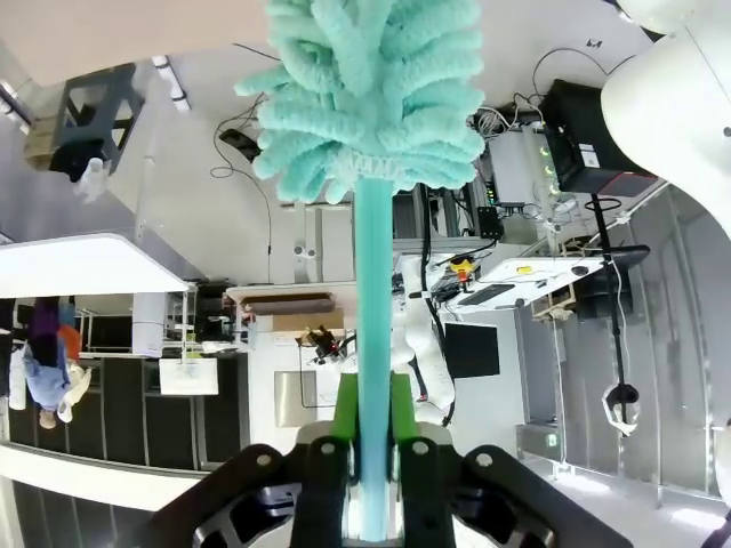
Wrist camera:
What is the true 3D distance from the spot at [459, 476] to the duster located at [366, 81]? Roughly is fine. Say it as you would aloud. Answer: Ten centimetres.
What is the true 3D distance from the spot at [308, 167] to the spot at [424, 328]? Roughly is fine. Say it as you would aloud. Answer: One hundred sixty-five centimetres.
What is the true 3D distance from the spot at [391, 443] to the spot at [42, 202]? Roughly is fine. Say it as you would aloud. Answer: Three hundred forty-two centimetres.
